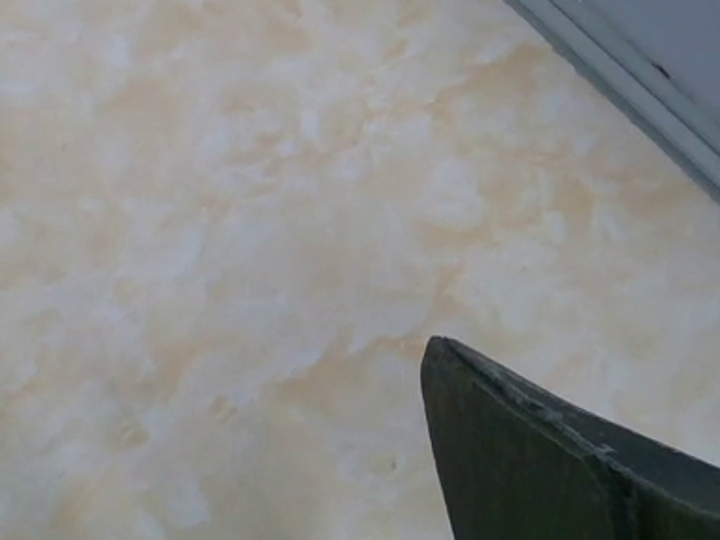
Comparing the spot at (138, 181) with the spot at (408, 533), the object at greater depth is the spot at (138, 181).
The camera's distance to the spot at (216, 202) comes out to 28.1 centimetres.
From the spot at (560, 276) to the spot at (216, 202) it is 11.9 centimetres.
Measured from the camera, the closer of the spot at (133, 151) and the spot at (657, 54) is the spot at (133, 151).
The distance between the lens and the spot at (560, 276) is 28.4 centimetres.
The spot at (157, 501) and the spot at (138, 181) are 11.3 centimetres apart.
